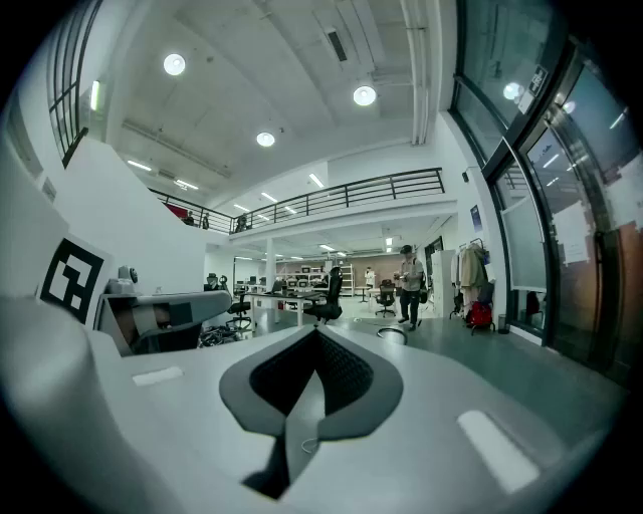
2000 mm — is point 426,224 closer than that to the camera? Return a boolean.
False
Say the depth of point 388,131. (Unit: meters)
3.39 m.
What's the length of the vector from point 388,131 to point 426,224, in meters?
2.95 m.
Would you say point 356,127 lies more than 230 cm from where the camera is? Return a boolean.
True
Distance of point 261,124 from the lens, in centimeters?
366 cm.
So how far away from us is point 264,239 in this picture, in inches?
185 in.
